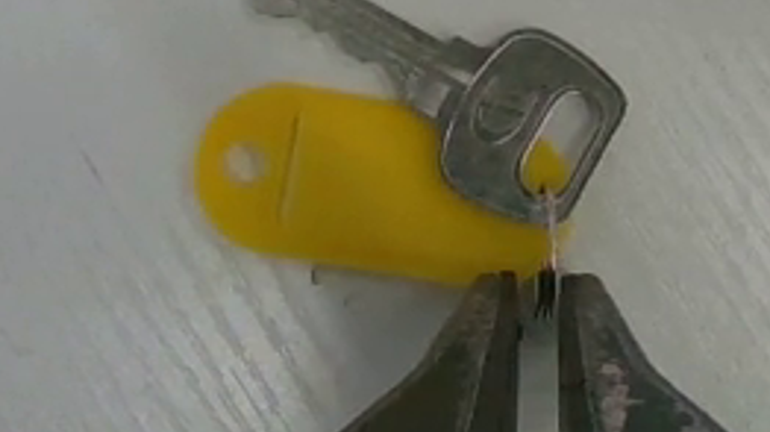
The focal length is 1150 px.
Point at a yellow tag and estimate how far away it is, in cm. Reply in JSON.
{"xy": [310, 174], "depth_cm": 14.7}
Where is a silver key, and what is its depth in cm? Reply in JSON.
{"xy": [492, 95], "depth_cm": 14.9}
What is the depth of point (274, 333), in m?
0.149
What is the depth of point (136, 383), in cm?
14.8
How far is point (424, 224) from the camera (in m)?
0.148
